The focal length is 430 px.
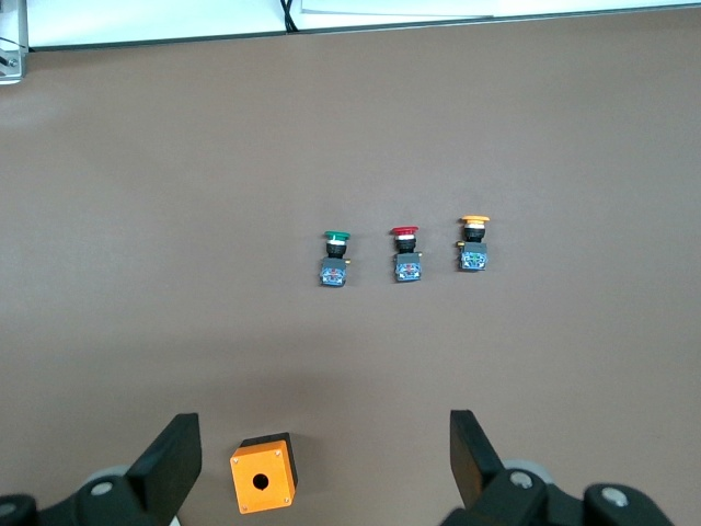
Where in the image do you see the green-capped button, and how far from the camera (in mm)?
[335,259], 602 mm

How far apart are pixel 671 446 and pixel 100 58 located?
1.03 metres

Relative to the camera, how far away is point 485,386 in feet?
2.04

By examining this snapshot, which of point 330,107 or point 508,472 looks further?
point 330,107

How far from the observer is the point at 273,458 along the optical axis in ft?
1.85

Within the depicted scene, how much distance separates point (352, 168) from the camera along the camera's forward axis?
2.064ft

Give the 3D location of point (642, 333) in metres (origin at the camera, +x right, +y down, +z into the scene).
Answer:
(0.424, 0.101, 0.615)

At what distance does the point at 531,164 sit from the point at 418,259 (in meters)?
0.22

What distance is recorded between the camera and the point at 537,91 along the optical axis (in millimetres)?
622

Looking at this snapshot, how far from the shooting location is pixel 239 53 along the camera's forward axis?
635 mm

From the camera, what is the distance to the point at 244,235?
0.63 m

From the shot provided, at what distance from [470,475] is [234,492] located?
0.61 m

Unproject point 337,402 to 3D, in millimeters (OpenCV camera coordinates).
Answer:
(-22, 204, 626)

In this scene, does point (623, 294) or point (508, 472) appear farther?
point (623, 294)

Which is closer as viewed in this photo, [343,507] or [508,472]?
[508,472]

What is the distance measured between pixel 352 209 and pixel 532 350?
336mm

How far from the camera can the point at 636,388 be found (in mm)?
614

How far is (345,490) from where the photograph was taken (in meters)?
0.62
